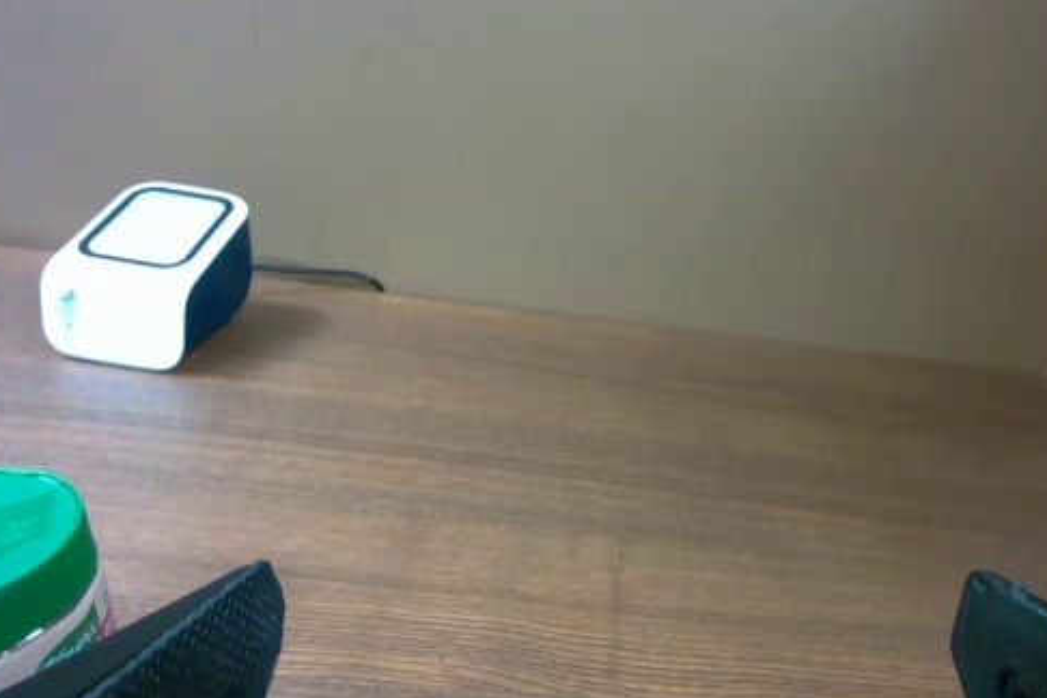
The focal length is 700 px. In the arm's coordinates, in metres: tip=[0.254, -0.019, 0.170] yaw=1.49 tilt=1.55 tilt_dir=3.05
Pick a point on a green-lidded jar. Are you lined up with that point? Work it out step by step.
Green-lidded jar: pixel (24, 610)
Going straight down, the gripper lands: below the image
Gap right in the image ~ -0.158 m
Gap up in the image ~ 0.079 m
Image right, in the arm's axes = (cos(yaw), sin(yaw)) = (cos(1.49), sin(1.49)) = (0.081, 0.997)
Image up, in the arm's axes = (-sin(yaw), cos(yaw)) = (-0.997, 0.081)
Move = gap right * image right + gap up * image up = -0.158 * (0.081, 0.997) + 0.079 * (-0.997, 0.081) = (-0.092, -0.151) m
New position = tip + move = (0.254, -0.019) + (-0.092, -0.151) = (0.162, -0.170) m
Distance to move = sqrt((-0.092)**2 + (-0.151)**2) = 0.177 m
Lined up (within 0.02 m)? 0.177 >= 0.02, so no
